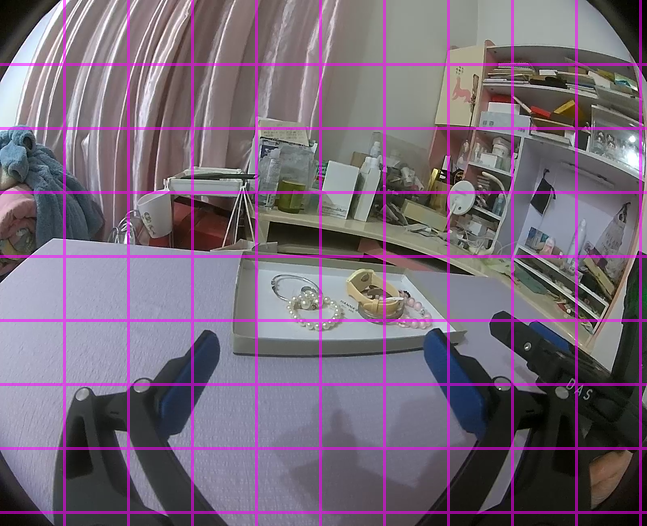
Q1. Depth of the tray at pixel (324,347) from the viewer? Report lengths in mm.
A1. 236 millimetres

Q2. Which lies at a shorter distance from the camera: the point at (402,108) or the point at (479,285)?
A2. The point at (479,285)

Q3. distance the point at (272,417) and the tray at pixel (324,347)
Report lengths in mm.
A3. 89 millimetres

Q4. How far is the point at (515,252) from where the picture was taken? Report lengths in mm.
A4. 803 millimetres

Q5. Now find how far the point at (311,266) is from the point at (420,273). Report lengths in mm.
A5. 260 millimetres

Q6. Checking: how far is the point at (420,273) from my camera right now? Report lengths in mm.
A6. 518 millimetres

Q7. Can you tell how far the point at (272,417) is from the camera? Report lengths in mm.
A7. 168 millimetres

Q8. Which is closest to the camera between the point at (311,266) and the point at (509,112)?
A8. The point at (311,266)

